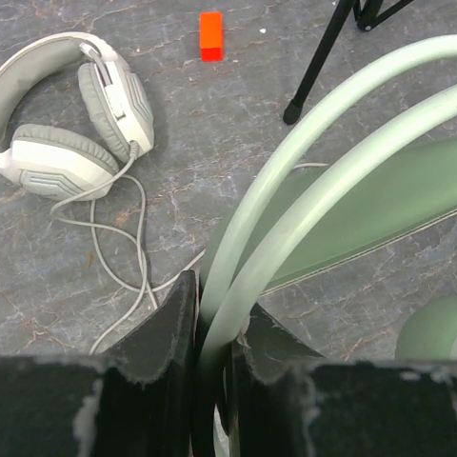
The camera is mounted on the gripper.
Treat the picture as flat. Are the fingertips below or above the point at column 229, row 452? The fingertips appear above the point at column 229, row 452 in the picture.
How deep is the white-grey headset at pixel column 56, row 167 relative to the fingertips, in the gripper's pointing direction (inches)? The fingertips would draw even with the white-grey headset at pixel column 56, row 167 after a forward move of 8.1 inches.
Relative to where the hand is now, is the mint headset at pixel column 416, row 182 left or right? The mint headset at pixel column 416, row 182 lies to the gripper's right.
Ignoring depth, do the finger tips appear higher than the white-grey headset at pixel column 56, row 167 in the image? No.
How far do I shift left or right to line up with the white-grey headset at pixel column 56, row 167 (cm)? The side offset from the fingertips to the white-grey headset at pixel column 56, row 167 works out to 14.4 centimetres left.
